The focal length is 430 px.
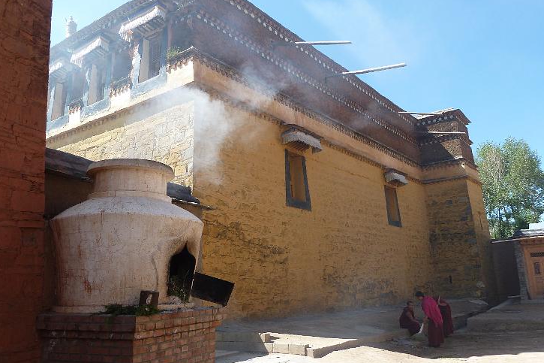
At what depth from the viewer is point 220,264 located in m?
8.73

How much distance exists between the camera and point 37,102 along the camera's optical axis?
393 cm

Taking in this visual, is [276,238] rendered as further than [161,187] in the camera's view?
Yes

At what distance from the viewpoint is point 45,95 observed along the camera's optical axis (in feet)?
13.3

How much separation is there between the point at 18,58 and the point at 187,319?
2.77 m

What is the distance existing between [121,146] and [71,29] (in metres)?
8.67

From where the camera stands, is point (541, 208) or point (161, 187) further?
point (541, 208)

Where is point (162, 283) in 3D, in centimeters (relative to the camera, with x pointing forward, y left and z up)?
(388, 98, -92)

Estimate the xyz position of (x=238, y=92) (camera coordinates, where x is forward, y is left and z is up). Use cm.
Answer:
(1020, 80, 211)

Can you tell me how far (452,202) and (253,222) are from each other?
12.1 m

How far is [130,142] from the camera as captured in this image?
10314mm

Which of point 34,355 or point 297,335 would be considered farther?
point 297,335

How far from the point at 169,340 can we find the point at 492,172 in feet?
113

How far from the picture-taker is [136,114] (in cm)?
1034

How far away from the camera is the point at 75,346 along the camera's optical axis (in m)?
3.51

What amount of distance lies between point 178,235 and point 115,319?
936mm

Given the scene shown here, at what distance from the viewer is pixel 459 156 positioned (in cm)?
1908

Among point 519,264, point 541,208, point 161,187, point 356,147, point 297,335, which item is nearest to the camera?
point 161,187

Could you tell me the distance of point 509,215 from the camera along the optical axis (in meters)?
33.1

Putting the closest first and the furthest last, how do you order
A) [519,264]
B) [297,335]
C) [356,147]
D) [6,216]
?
[6,216] < [297,335] < [356,147] < [519,264]

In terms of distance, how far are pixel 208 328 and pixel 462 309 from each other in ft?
42.1

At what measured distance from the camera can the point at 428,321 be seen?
9315 mm

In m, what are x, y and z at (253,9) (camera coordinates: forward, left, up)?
(11.31, 0.49, 4.51)
